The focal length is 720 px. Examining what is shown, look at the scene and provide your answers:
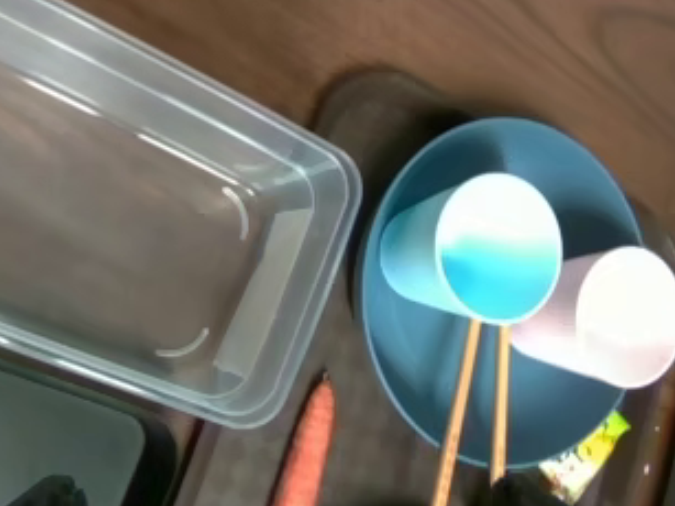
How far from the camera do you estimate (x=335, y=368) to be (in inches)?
16.79

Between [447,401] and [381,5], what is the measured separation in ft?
0.825

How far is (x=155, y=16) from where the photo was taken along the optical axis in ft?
1.293

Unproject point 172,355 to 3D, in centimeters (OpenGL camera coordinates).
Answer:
(-9.1, -5.6, -38.6)

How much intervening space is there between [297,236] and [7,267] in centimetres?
14.9

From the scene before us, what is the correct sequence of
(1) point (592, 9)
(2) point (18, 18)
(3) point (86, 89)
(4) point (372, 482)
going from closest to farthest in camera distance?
(2) point (18, 18)
(3) point (86, 89)
(4) point (372, 482)
(1) point (592, 9)

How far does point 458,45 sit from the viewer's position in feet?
1.570

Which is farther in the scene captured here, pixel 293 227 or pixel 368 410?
pixel 368 410

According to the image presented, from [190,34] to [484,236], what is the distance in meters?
0.200

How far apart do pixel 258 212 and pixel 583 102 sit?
0.852ft

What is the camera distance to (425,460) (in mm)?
448

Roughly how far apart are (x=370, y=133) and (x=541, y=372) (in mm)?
190

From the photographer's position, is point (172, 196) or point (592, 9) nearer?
point (172, 196)

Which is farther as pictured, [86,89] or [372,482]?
[372,482]

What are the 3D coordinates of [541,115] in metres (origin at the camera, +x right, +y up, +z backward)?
(0.139, 0.095, -0.505)

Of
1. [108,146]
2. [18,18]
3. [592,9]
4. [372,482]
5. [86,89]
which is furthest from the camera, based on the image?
[592,9]

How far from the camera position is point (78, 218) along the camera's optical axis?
36.9 cm

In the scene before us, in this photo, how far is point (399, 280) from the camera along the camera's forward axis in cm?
41.5

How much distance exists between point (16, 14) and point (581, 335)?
0.318 metres

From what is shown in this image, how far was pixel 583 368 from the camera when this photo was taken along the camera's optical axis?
405 mm

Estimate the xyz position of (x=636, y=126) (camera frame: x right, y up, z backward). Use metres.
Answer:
(0.218, 0.093, -0.542)

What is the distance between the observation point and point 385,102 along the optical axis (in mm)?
449

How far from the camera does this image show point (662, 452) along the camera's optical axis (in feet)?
1.742
